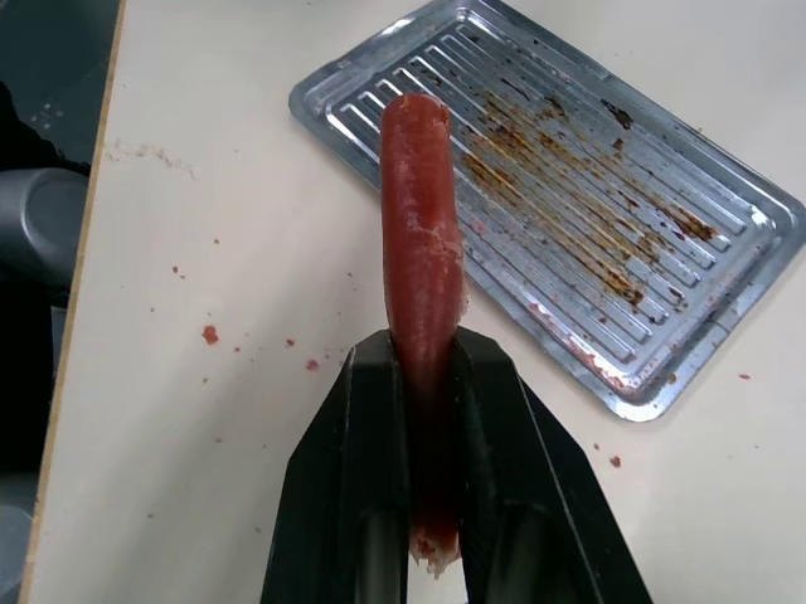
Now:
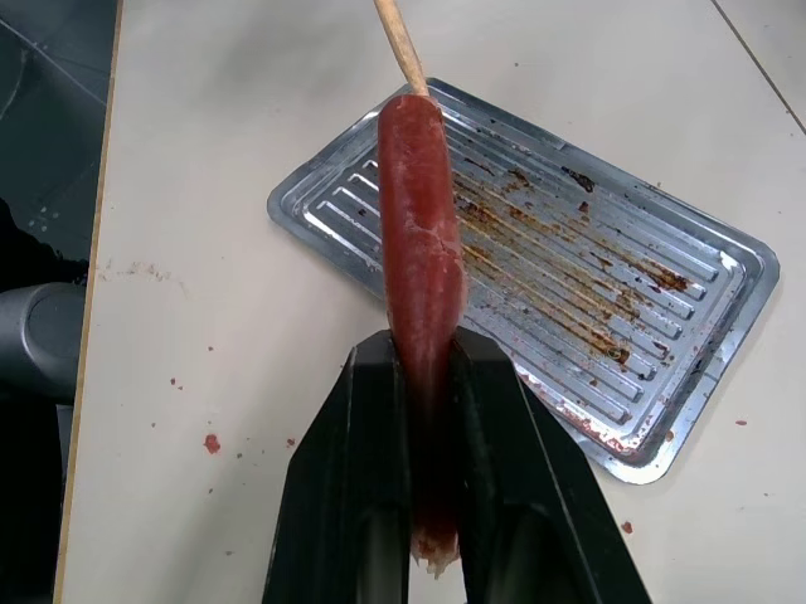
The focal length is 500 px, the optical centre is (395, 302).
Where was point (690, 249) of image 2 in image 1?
[722, 200]
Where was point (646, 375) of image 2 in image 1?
[657, 319]
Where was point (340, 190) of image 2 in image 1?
[367, 95]
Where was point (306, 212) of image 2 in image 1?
[329, 113]
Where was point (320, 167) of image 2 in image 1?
[348, 68]
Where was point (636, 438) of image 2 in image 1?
[638, 379]
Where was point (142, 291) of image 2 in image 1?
[150, 175]
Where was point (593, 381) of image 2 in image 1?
[603, 319]
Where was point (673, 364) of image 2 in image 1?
[685, 311]
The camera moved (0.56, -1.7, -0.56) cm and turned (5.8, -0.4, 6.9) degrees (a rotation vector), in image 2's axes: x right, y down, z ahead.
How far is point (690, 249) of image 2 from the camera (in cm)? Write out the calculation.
In image 1: (722, 200)
Lens distortion: small
With the camera's turn undone = (722, 200) rotated by (-5.8, 0.4, -6.9) degrees = (709, 213)
Shift in y = 213 - 249 = -36 px
Pixels from centre = 213 - 302 = -89 px
Depth = (focal length * move down - pixels from centre * move ahead) / shift = (500 * (-1.7) - (-89) * (-0.56)) / (-36) = (-850 - 49.84) / (-36) = -899.84 / (-36) = 25.0 cm
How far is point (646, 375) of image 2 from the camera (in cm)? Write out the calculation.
In image 1: (657, 319)
Lens distortion: small
With the camera's turn undone = (657, 319) rotated by (-5.8, 0.4, -6.9) degrees = (666, 338)
Shift in y = 338 - 375 = -37 px
Pixels from centre = 338 - 302 = 36 px
Depth = (focal length * move down - pixels from centre * move ahead) / shift = (500 * (-1.7) - 36 * (-0.56)) / (-37) = (-850 - (-20.16)) / (-37) = -829.84 / (-37) = 22.4 cm
